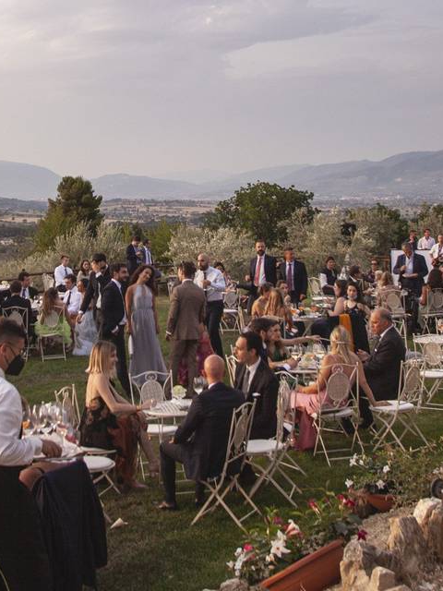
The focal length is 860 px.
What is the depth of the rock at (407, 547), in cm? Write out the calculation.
Endpoints: (397, 516), (416, 576)
Physical span: about 32.5 cm
Apparent span = sqrt((416 - 397)^2 + (576 - 516)^2) = 63 px
Depth = focal length * physical span / apparent span = 860 * 32.5 / 63 = 443.7 cm
